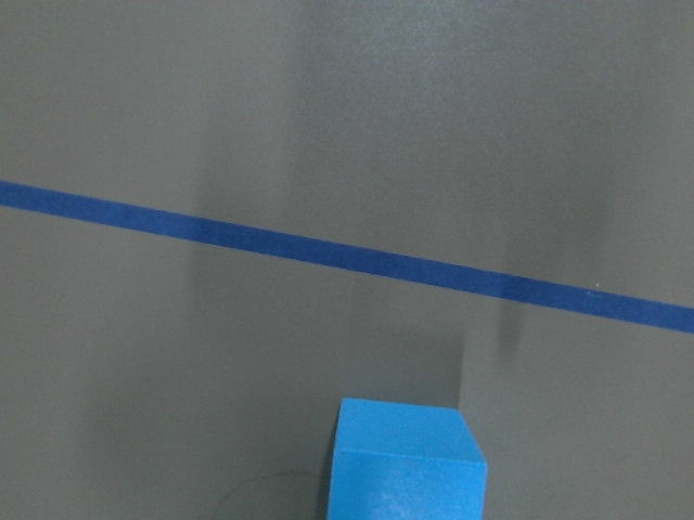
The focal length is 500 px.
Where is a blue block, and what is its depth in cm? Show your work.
Pixel: (408, 460)
Edge pixels: (333, 458), (486, 472)
Size in pixels = √((486 - 333)² + (472 - 458)²) = 154 px
Physical size ≈ 4.9 cm
Distance = focal length × physical size / size in pixels = 500 × 4.9 / 154 = 15.9 cm
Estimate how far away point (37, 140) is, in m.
0.203
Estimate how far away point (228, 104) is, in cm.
20.0
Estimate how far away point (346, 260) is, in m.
0.205
